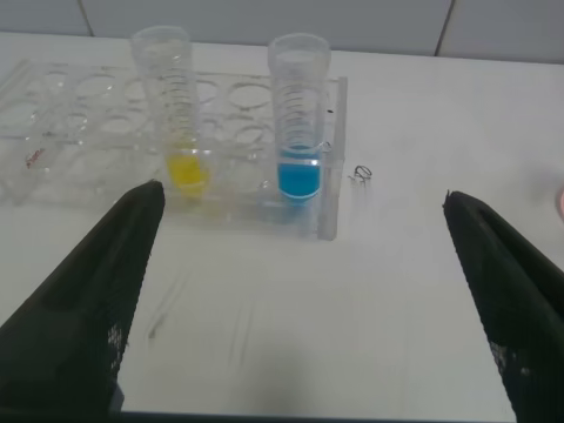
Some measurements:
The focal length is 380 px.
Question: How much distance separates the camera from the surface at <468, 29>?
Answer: Approximately 15.5 inches.

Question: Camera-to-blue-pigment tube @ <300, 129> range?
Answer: Approximately 8.5 inches.

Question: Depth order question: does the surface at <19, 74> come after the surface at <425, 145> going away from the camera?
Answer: Yes.

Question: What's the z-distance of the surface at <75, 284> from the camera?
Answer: Approximately 3.1 inches.

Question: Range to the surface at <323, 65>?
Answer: Approximately 7.5 inches.

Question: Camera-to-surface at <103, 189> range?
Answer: Approximately 11.3 inches.

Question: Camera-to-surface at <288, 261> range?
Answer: Approximately 9.8 inches.

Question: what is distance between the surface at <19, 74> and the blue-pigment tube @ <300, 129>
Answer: Approximately 13.9 inches.

